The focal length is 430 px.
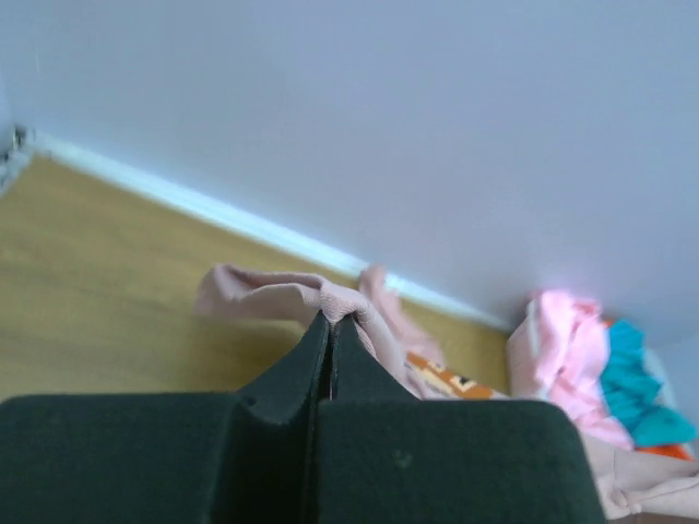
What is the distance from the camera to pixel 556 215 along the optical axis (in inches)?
24.16

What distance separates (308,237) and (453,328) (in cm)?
30.7

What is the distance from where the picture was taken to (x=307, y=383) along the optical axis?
0.279ft

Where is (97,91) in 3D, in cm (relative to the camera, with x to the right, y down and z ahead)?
(-32.1, -22.2, 53.3)

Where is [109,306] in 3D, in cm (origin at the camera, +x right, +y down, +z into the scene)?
(-29.6, 4.8, 51.7)

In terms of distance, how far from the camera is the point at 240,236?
2.163ft

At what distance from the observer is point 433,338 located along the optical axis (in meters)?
0.727

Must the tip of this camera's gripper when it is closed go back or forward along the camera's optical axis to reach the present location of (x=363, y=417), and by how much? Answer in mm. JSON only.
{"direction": "back", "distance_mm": 117}

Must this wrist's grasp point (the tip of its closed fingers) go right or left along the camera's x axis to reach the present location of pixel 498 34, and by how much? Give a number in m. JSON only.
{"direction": "right", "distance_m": 0.155}

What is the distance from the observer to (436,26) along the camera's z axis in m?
0.431

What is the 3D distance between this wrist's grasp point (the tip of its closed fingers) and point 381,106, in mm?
419

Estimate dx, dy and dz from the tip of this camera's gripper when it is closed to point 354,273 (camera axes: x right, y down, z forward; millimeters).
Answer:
(10, -8, 580)

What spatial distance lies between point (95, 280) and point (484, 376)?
0.617 meters

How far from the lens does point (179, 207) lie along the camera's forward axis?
63.4 centimetres

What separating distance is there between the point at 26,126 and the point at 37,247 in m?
0.204

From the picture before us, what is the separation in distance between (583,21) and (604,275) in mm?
433

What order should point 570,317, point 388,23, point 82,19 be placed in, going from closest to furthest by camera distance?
point 388,23
point 82,19
point 570,317

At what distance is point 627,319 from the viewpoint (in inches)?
31.39

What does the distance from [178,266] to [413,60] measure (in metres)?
0.398

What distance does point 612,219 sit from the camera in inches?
23.91

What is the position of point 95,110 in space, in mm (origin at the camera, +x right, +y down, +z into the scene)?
(-339, -206, 558)

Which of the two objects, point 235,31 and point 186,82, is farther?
point 186,82

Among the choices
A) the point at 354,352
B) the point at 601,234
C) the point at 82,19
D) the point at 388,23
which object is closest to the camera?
the point at 354,352

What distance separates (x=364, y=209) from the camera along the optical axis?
0.646 metres

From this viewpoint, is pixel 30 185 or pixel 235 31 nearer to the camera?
pixel 235 31

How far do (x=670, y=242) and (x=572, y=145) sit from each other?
25.6cm

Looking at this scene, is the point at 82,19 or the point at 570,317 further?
the point at 570,317
